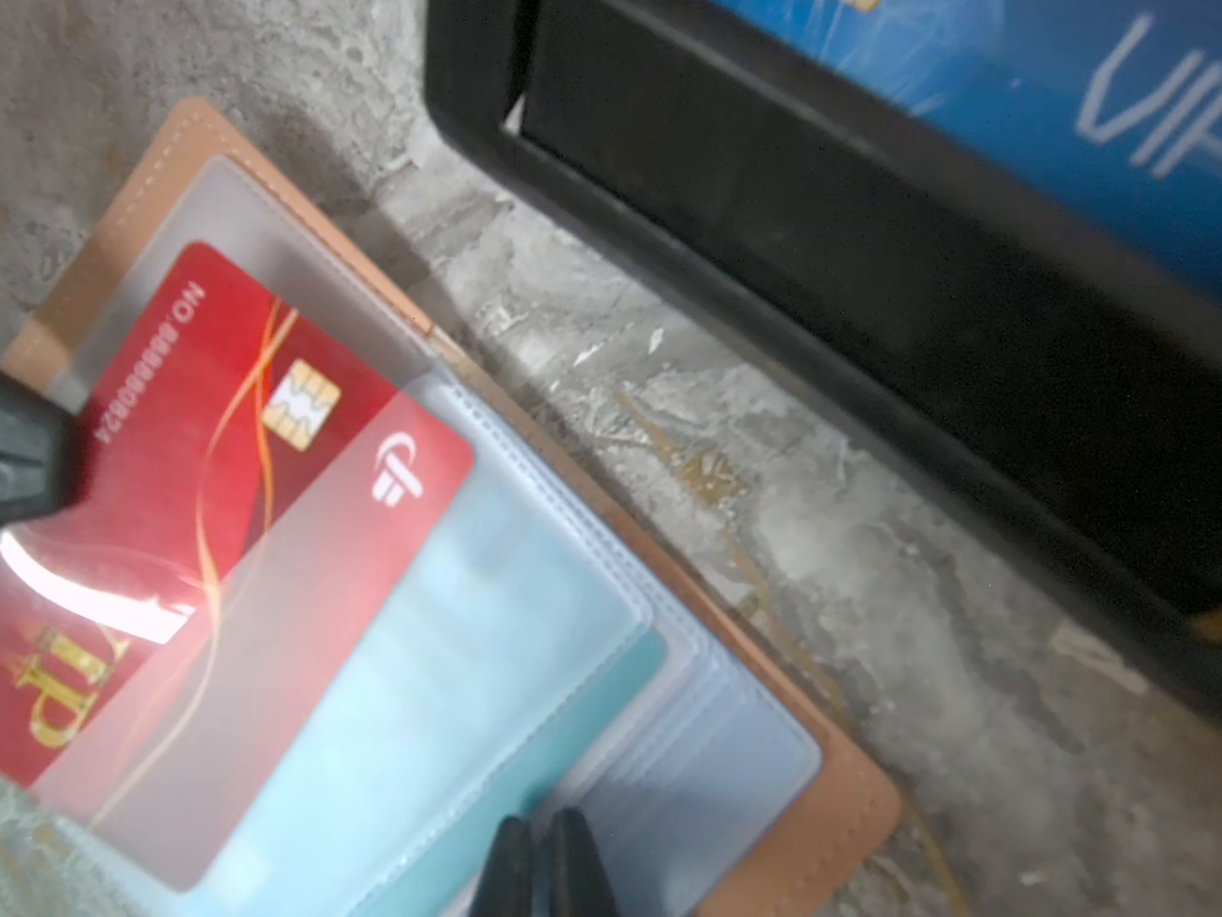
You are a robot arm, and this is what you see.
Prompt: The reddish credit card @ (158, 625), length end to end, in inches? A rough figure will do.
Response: I'd put the reddish credit card @ (158, 625) at 3 inches.

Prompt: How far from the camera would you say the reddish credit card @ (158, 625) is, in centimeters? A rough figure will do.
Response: Depth: 10 centimeters.

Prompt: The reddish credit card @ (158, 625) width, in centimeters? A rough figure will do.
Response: It measures about 5 centimeters.

